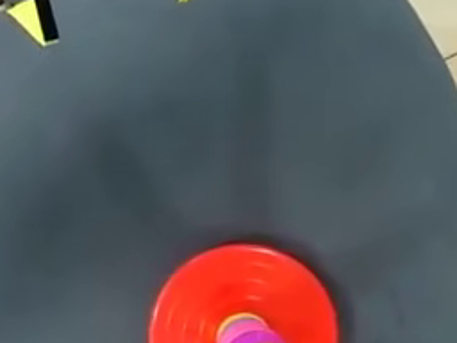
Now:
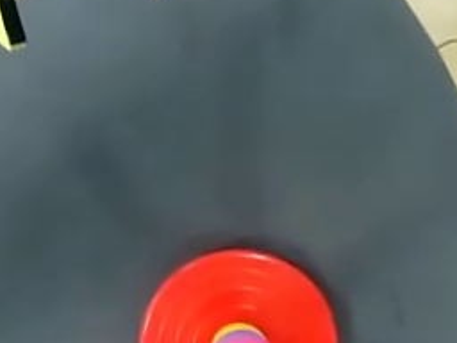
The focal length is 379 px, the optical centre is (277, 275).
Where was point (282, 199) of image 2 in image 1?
[291, 199]
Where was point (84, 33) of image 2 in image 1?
[105, 30]
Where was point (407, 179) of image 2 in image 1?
[411, 185]
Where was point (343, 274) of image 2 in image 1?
[346, 273]
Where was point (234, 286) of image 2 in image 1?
[242, 279]
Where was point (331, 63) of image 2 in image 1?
[342, 71]
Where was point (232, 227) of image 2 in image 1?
[243, 224]
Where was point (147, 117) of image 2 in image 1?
[164, 114]
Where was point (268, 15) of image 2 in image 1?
[284, 21]
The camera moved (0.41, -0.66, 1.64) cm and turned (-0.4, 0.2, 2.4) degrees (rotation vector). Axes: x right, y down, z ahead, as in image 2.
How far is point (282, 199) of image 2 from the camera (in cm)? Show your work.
Same point in image 1: (291, 199)
Lens distortion: small
With the camera's turn undone = (291, 199) rotated by (0.4, -0.2, -2.4) degrees = (286, 196)
Parallax in x = 286 - 282 = 4 px, too small to triangulate
Depth by eye: about 34.6 cm
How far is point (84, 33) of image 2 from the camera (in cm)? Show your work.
Same point in image 1: (105, 30)
Lens distortion: too large to triangulate
Depth by eye: about 33.0 cm
